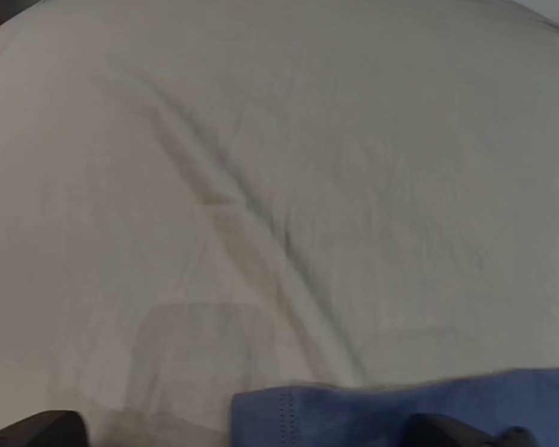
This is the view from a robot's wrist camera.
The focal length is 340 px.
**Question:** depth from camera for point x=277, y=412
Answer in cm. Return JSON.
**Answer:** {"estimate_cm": 9.6}

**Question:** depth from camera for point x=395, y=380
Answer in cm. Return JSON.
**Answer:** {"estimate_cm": 11.3}

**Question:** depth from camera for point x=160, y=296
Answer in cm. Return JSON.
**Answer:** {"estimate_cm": 12.9}

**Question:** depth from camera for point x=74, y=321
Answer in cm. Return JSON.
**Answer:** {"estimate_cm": 12.0}

